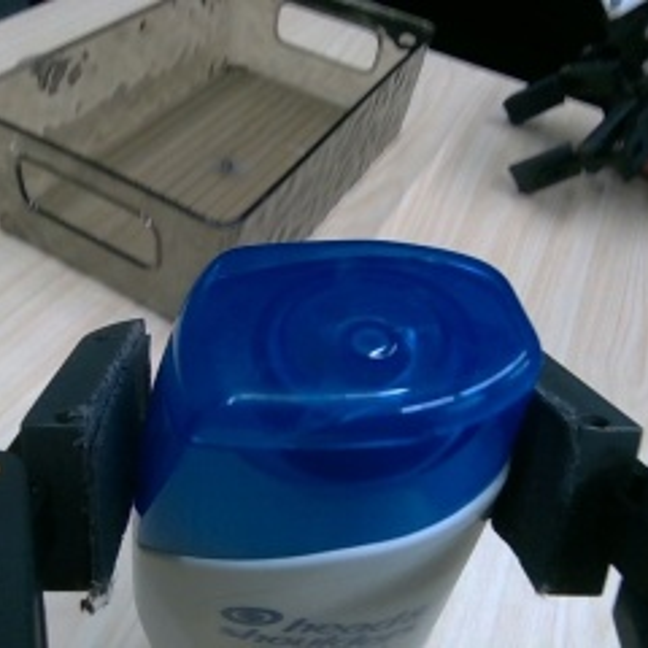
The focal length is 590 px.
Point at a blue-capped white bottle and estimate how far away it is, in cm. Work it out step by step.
Position in the image: (355, 357)
Endpoints: (144, 444), (511, 444)
Apparent size = 511 - 144 = 367 px
True size ≈ 4.9 cm
Distance from the camera = focal length × true size / apparent size = 590 × 4.9 / 367 = 7.9 cm
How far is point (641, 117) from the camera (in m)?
0.350
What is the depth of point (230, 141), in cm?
40.9
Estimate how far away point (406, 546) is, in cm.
7.5
